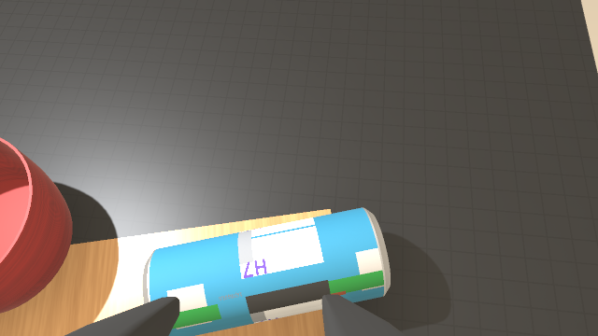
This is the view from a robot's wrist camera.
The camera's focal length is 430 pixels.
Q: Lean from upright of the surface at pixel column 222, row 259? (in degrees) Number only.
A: 77
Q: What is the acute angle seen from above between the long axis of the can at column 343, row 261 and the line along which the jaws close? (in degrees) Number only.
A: 10
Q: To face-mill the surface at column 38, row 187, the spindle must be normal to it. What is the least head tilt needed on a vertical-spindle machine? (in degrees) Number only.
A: 89
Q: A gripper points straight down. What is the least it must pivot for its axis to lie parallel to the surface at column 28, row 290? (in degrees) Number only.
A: 12
